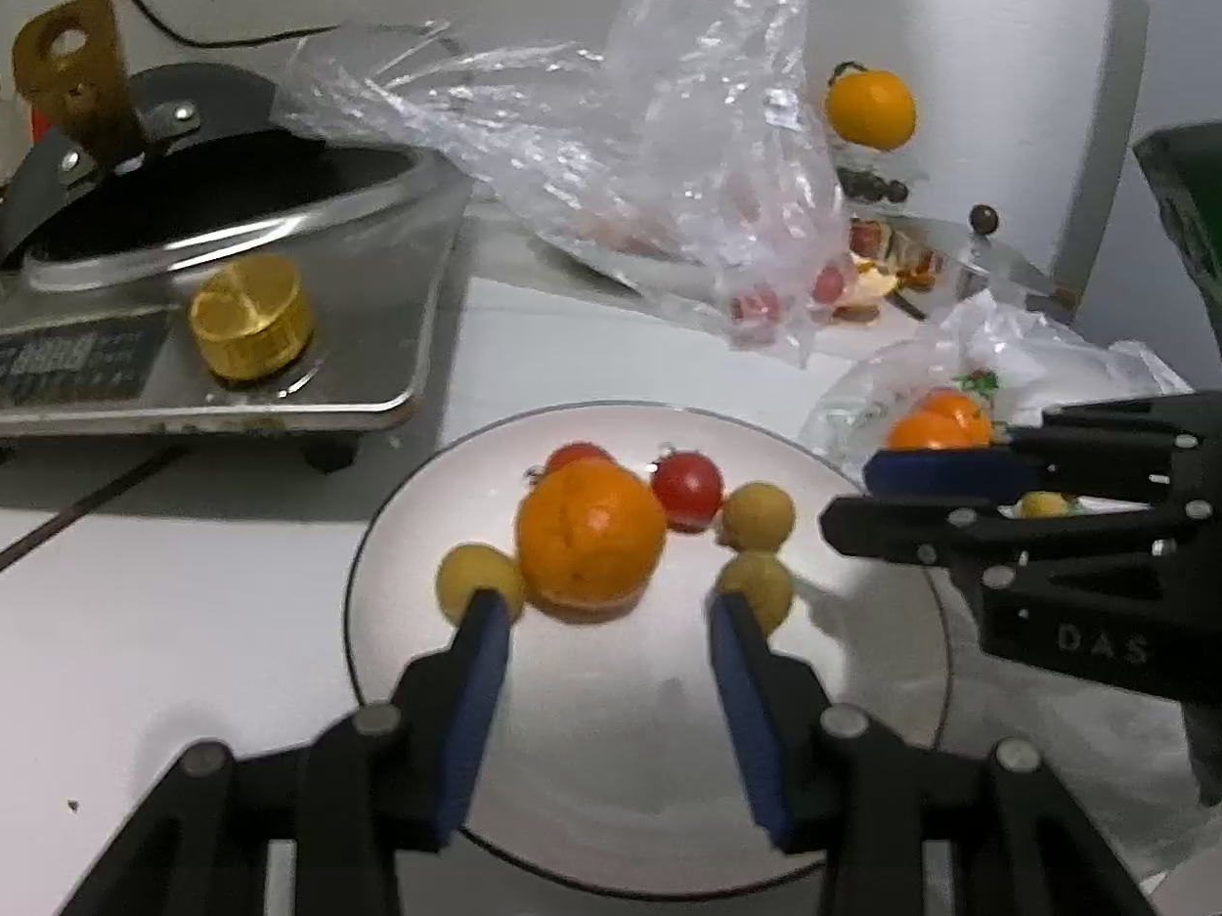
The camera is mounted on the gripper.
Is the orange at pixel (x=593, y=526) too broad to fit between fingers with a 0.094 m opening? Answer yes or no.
no
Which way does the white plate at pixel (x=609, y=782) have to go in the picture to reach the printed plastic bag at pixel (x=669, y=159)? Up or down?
up
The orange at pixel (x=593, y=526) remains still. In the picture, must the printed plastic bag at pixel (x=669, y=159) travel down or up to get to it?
down
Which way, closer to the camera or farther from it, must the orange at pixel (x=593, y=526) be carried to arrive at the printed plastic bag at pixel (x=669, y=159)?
farther
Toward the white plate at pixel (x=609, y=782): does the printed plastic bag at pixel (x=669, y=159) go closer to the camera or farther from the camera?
closer
